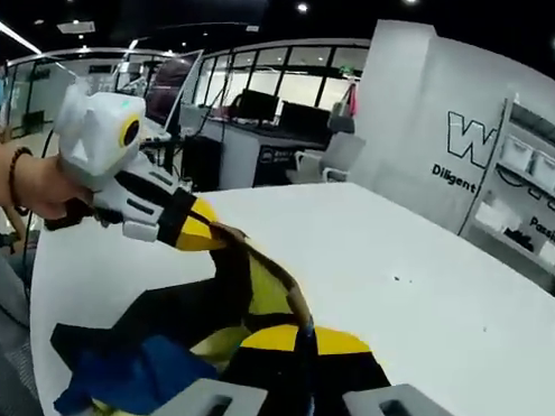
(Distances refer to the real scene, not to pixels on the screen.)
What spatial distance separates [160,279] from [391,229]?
1.233ft

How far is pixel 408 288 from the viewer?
260mm

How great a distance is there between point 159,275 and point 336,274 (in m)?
0.207

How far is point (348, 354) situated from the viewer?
7.6cm

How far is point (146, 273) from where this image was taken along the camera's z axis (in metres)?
0.229

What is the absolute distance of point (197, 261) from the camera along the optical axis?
10.30 inches

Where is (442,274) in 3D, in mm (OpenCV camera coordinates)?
(255, 103, 293)

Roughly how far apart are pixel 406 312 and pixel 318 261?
127 millimetres

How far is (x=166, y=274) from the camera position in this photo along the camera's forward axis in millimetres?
235

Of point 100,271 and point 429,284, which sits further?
point 429,284

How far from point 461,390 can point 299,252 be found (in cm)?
26.4

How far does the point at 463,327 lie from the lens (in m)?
0.202

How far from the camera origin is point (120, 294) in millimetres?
197

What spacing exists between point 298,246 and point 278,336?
22.6cm

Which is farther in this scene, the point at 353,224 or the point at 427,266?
the point at 353,224

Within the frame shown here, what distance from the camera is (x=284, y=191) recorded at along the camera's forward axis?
460 millimetres

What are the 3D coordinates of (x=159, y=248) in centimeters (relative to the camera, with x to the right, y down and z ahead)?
(-14.9, 4.9, 26.9)

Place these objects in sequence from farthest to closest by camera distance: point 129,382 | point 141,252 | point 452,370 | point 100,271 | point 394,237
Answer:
point 394,237, point 141,252, point 100,271, point 452,370, point 129,382

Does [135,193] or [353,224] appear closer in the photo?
[135,193]

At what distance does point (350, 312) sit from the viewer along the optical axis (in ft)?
0.732

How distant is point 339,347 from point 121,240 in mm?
299

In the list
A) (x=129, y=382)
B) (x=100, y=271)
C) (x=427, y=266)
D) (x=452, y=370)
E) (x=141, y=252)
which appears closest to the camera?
(x=129, y=382)

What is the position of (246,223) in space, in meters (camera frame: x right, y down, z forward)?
(-0.046, 0.023, 0.344)
